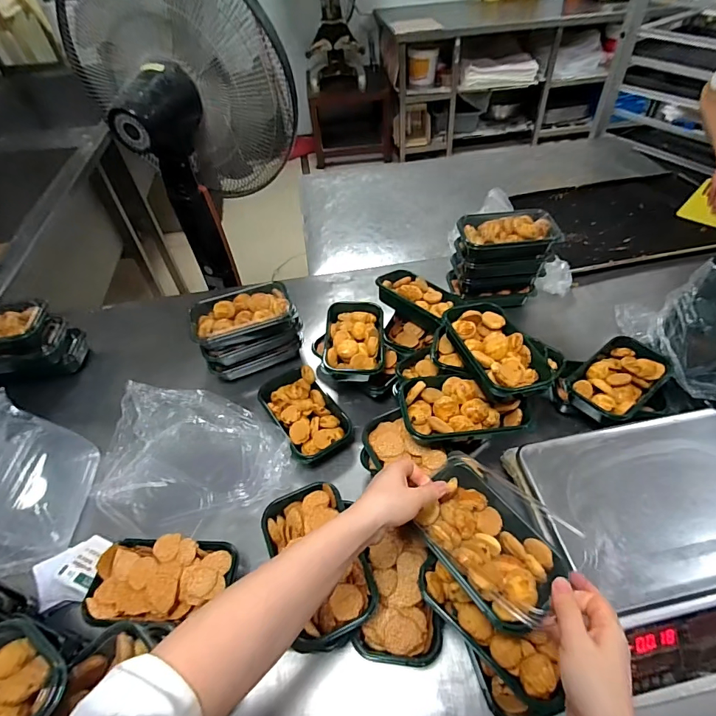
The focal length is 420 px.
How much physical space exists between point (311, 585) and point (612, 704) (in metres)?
0.25

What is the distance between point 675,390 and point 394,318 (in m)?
0.54

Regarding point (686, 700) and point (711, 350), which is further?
point (711, 350)

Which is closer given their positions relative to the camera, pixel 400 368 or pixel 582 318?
pixel 400 368

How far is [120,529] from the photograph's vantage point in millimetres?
687

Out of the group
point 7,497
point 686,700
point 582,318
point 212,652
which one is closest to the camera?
point 212,652

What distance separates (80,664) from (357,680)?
0.31 meters

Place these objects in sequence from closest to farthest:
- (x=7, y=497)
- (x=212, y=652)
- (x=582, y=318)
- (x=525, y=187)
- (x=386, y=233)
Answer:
(x=212, y=652), (x=7, y=497), (x=582, y=318), (x=386, y=233), (x=525, y=187)

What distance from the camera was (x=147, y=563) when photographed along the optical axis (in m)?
0.59

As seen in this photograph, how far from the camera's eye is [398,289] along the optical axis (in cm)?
84.5

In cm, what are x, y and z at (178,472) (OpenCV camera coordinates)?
(-31.0, 20.0, 73.5)

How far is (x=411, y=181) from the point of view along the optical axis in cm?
140.5

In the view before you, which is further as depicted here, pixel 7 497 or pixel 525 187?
pixel 525 187

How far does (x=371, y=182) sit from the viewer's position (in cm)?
142.4

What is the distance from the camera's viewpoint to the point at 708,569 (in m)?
0.46

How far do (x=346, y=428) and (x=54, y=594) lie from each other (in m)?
0.48

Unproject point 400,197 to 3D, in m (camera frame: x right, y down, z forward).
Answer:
(0.140, -0.511, 1.347)

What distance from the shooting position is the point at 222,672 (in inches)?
11.82

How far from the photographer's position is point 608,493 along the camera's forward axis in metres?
0.53

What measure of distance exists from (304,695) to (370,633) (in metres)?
0.11

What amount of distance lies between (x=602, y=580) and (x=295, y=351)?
2.138 feet

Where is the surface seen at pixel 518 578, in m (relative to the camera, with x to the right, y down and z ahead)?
(0.176, 0.242, 0.439)

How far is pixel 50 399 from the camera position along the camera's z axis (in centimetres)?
86.9
